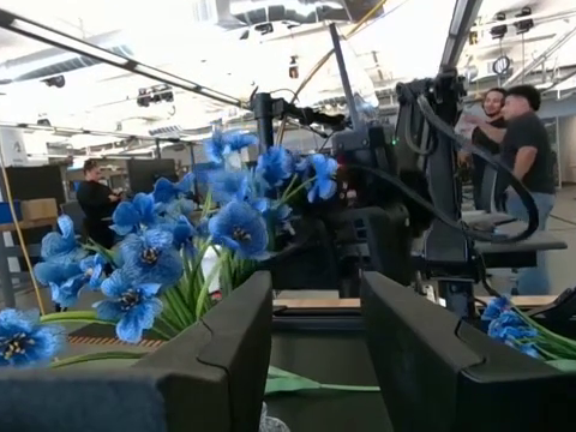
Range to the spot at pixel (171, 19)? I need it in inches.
~141.3 inches
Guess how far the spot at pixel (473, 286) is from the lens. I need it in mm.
~633 millimetres
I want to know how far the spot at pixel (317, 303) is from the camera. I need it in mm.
~813 millimetres
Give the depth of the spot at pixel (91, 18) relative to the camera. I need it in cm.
~346.4 centimetres
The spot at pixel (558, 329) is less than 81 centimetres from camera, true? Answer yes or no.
yes
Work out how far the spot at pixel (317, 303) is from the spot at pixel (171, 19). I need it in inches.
~142.2 inches
